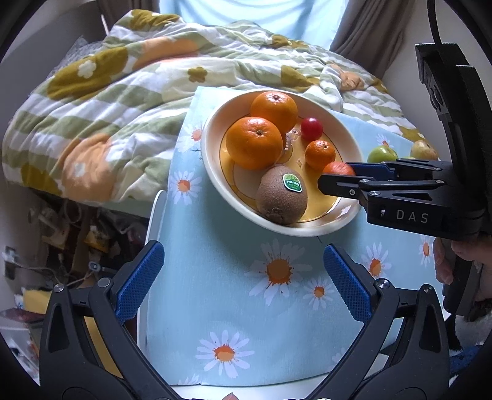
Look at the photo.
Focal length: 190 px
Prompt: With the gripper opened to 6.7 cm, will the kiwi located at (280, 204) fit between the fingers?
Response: Yep.

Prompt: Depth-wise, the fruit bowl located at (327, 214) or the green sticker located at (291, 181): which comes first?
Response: The green sticker.

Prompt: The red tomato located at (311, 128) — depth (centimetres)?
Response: 22.4 cm.

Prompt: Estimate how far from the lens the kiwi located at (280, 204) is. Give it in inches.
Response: 6.0 in.

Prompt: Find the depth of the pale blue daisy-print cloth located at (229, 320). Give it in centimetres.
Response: 14.3 cm.

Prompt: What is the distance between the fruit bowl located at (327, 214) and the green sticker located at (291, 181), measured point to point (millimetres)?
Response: 67 mm.

